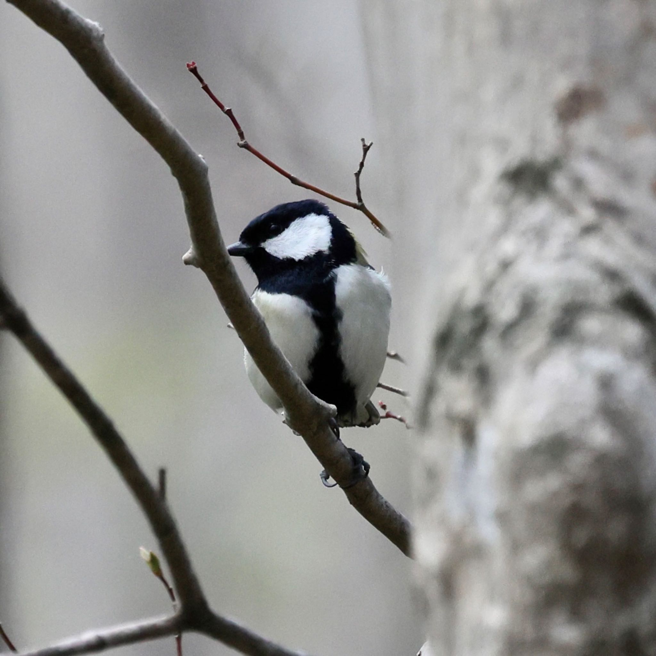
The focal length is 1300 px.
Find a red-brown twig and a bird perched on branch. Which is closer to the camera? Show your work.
Red-brown twig: at (287, 174), depth ~ 45.6 cm
Bird perched on branch: at (318, 306), depth ~ 52.1 cm
Compare the depths: 45.6 < 52.1
Answer: red-brown twig
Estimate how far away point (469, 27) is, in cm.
29.4
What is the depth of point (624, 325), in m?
0.28
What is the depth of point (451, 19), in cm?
29.6
